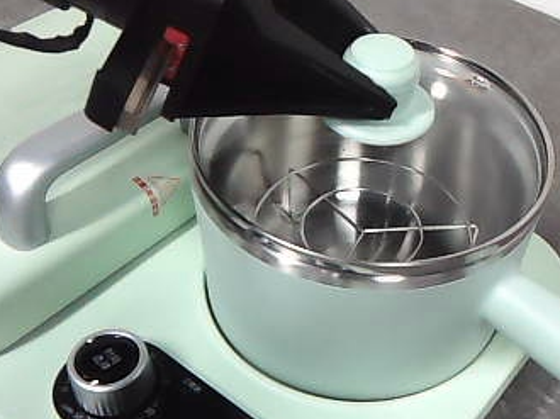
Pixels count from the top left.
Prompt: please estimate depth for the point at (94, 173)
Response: approx. 37 cm

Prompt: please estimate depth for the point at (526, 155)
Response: approx. 33 cm

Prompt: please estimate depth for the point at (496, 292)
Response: approx. 31 cm

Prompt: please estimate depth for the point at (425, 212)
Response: approx. 37 cm

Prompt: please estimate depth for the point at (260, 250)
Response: approx. 29 cm

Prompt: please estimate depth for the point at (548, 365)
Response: approx. 30 cm

